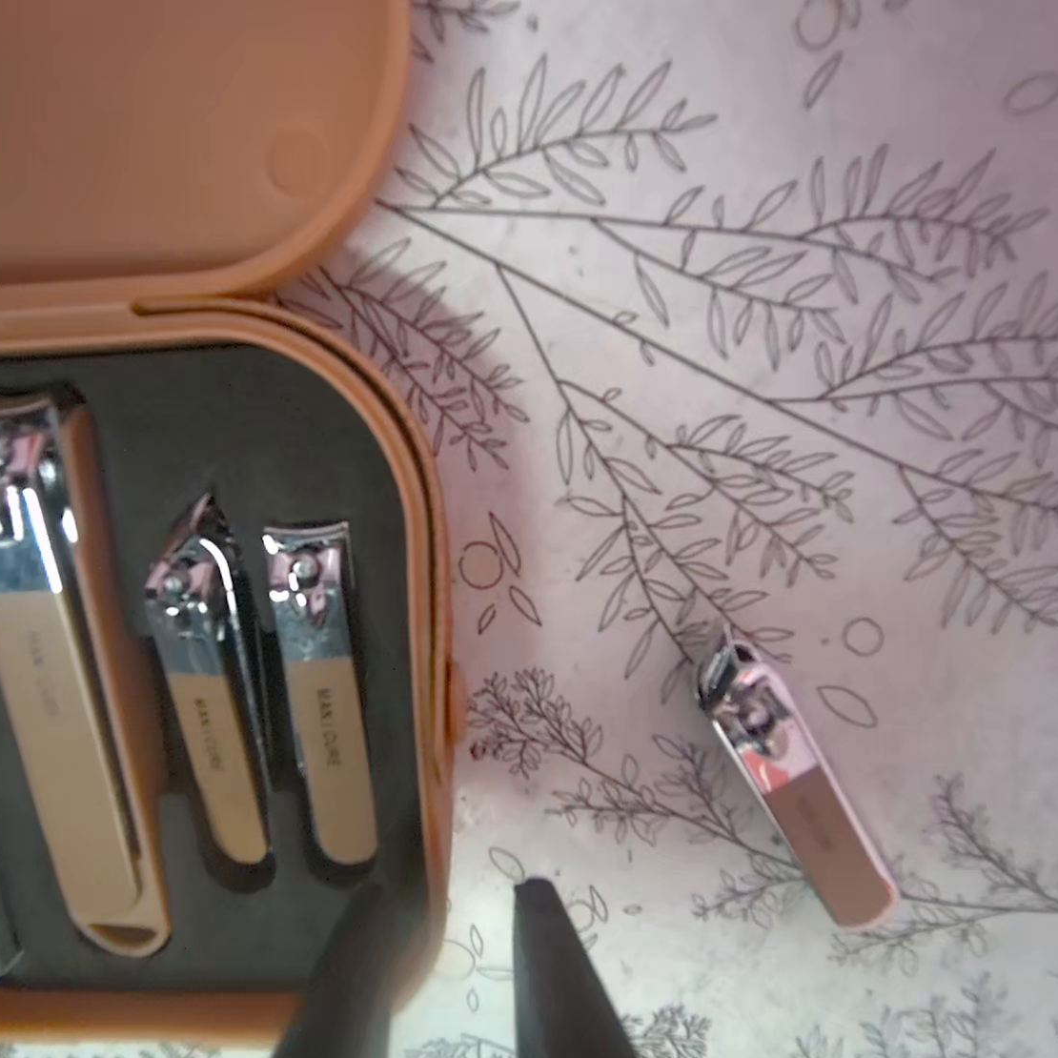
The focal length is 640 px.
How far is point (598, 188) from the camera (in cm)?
9.2
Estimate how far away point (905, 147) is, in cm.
8.8
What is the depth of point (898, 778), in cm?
10.9
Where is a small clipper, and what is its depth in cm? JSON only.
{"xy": [748, 704], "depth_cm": 9.7}
